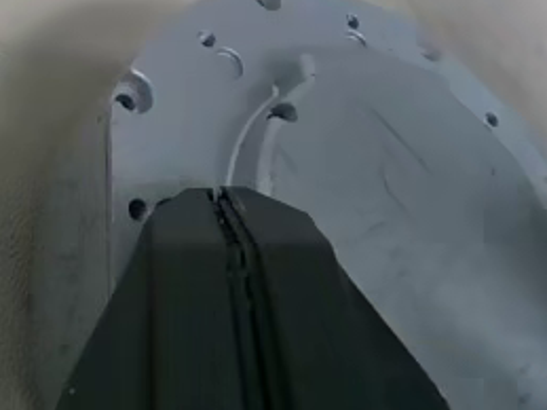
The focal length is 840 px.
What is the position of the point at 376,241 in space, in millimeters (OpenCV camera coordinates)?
(14, 5, 120)

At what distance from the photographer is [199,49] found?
0.392 ft

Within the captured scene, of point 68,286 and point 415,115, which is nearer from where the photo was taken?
point 68,286

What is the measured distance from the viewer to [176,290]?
72 millimetres

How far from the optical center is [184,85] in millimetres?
115

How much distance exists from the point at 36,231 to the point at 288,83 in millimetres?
44

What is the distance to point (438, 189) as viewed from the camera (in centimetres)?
13.2

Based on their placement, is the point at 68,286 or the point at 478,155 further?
the point at 478,155

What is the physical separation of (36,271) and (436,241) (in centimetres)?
5.9

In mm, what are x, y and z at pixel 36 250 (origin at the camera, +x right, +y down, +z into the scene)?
(-36, 7, 123)

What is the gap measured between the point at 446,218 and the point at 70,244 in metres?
0.057

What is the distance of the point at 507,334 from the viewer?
0.128m

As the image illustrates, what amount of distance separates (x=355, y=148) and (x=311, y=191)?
1.3 cm

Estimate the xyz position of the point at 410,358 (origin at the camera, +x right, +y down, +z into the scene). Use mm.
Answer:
(11, 12, 71)

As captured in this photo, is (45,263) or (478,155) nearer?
(45,263)

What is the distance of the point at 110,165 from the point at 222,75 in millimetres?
26

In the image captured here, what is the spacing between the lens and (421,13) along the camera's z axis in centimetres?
21.6

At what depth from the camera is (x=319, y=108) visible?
0.412 feet

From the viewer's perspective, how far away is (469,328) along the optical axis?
12.4cm

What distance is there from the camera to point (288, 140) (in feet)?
0.390

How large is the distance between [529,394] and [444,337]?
0.016 metres
